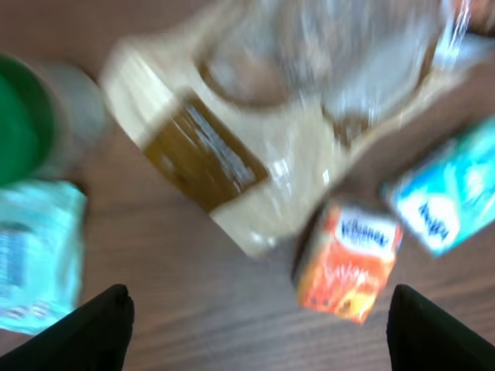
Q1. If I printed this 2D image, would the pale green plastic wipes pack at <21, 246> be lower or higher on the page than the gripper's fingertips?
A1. The pale green plastic wipes pack at <21, 246> is higher in the 2D image.

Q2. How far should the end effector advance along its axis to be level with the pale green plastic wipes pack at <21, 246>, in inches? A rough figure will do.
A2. 4 in from the fingertips.

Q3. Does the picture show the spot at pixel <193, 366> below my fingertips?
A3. Yes.

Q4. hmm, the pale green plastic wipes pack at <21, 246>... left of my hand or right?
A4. That's left.

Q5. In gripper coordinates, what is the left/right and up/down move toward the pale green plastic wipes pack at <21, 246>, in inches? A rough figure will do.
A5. It's 6 in left and 2 in down in the gripper's frame.

